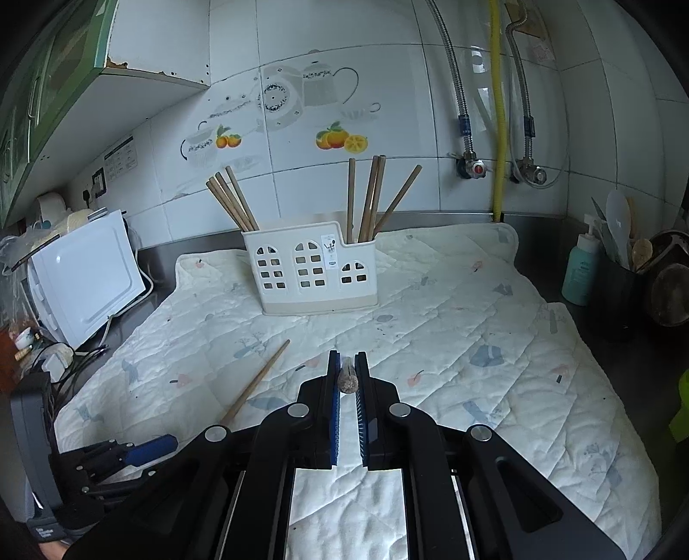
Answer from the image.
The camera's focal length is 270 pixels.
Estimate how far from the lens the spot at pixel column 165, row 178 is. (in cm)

Depth: 51.5 centimetres.

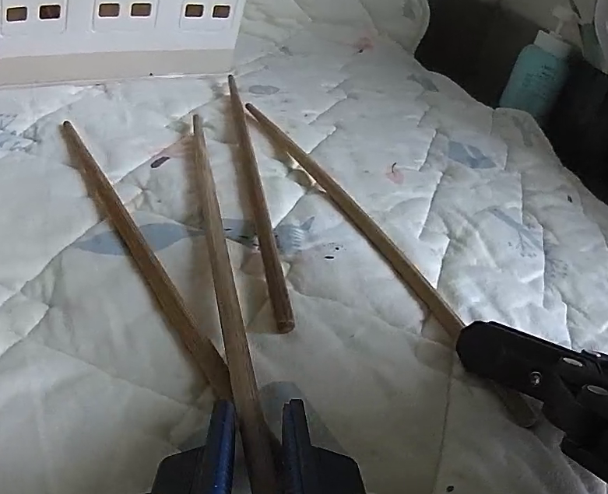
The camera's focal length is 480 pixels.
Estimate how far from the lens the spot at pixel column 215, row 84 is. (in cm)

Depth: 33.2 centimetres.

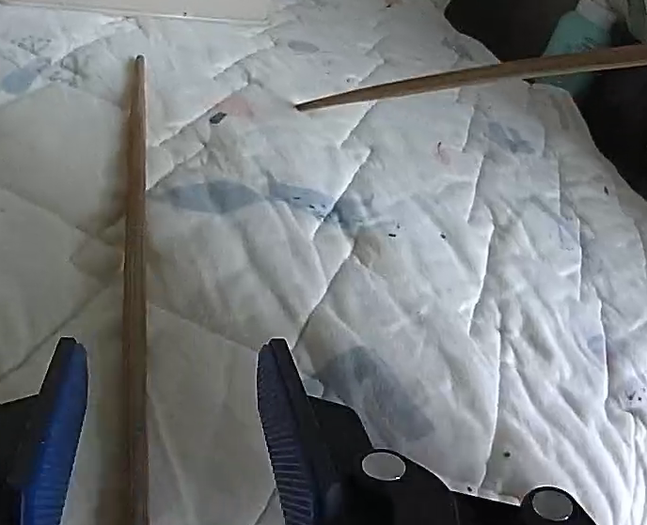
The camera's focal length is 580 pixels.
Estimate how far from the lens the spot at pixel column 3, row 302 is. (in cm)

Depth: 14.5 centimetres.

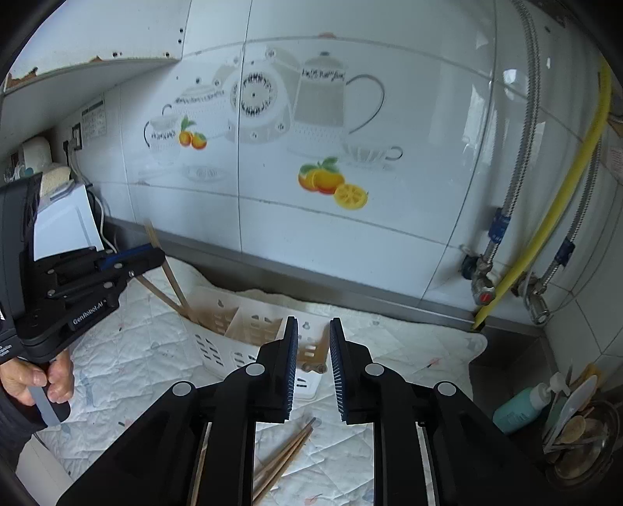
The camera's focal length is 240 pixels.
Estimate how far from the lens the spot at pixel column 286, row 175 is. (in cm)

Depth: 32.5 centimetres.

